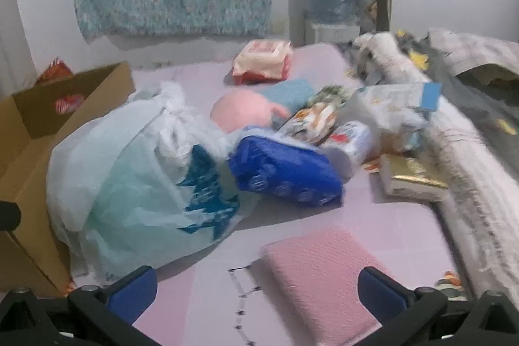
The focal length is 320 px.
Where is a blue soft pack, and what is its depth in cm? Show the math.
Location: (286, 175)
Edges: (280, 198), (293, 146)
Apparent span = sqrt((293 - 280)^2 + (198 - 146)^2) = 54 px
Physical span: about 5.6 cm
Depth = focal length * physical span / apparent span = 320 * 5.6 / 54 = 33.2 cm
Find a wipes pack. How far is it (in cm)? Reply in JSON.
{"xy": [262, 57], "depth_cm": 63.6}
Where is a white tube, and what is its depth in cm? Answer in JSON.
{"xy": [349, 142], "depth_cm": 36.2}
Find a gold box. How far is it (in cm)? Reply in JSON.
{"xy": [412, 181], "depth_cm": 33.0}
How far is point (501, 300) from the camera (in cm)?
7.1
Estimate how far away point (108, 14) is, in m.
1.646
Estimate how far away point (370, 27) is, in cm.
156.3
